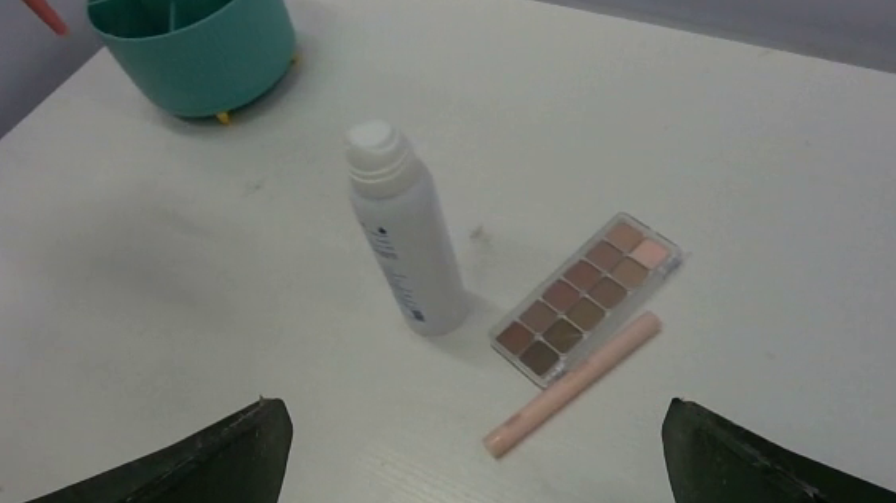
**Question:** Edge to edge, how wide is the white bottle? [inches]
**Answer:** 1.6 inches

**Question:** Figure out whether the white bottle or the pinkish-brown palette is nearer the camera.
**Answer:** The white bottle

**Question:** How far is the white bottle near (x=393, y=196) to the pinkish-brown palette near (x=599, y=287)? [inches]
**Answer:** 6.4 inches

